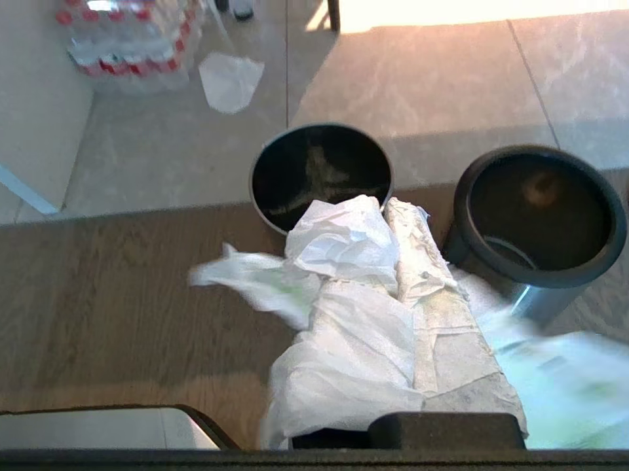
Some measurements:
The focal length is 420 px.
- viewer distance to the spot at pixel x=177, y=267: 0.880 metres.
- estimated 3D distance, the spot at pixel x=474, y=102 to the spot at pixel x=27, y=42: 0.981 metres.
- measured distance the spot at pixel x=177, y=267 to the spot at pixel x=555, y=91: 0.956 metres.
